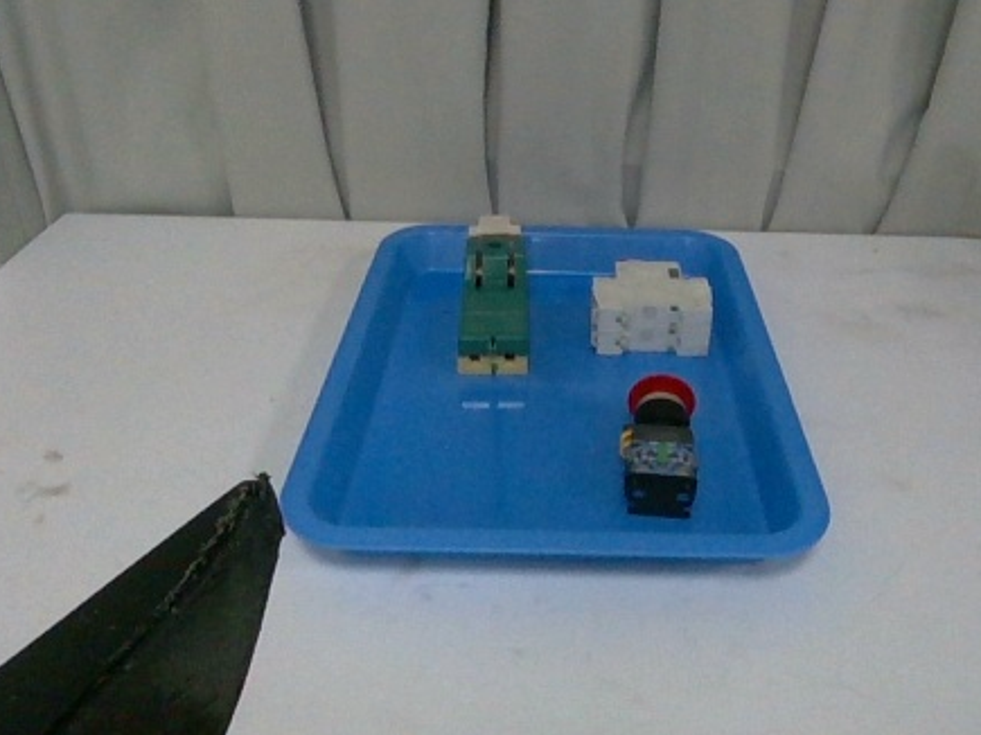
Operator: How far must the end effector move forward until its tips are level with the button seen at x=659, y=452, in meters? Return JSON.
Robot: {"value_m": 0.285}
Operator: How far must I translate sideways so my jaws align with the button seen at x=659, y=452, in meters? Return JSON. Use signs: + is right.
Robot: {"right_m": 0.049}
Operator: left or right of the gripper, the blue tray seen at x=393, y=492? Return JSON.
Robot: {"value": "left"}
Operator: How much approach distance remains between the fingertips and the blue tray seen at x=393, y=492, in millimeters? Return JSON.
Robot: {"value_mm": 287}
